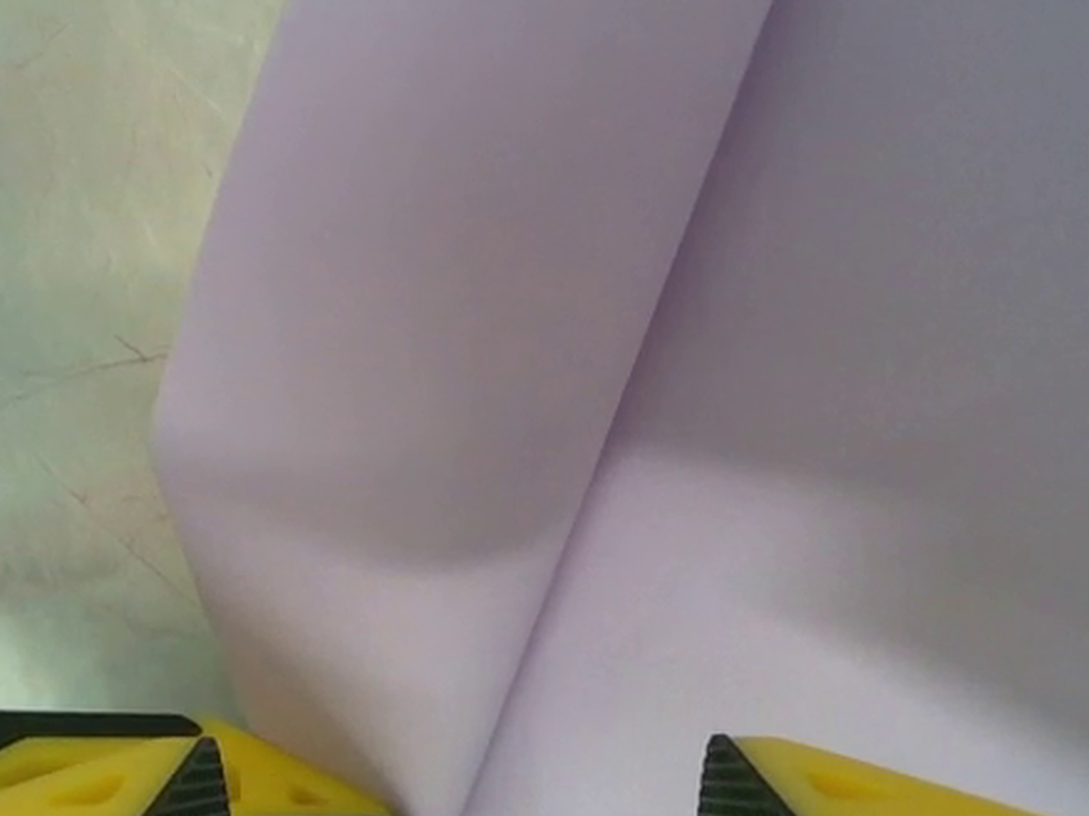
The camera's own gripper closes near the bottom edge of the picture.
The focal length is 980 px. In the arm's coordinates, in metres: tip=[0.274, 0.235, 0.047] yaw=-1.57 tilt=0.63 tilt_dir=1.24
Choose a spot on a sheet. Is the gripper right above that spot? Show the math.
Sheet: pixel (931, 430)
Going straight down, the gripper lands at: (632, 631)
Error right in the picture ≈ 0.031 m
Error up in the picture ≈ 0.032 m
Picture right, in the arm's axes = (cos(yaw), sin(yaw)) = (cos(-1.57), sin(-1.57)) = (0.001, -1.000)
Picture up, in the arm's axes = (-sin(yaw), cos(yaw)) = (1.000, 0.001)
Move = error right · picture right + error up · picture up = 0.031 · (0.001, -1.000) + 0.032 · (1.000, 0.001) = (0.032, -0.031) m
Target = tip + move = (0.274, 0.235) + (0.032, -0.031) = (0.306, 0.204) m
Distance to move = √(0.032² + (-0.031)²) = 0.045 m
Lined up (within 0.02 m)? 0.045 ≥ 0.02, so no
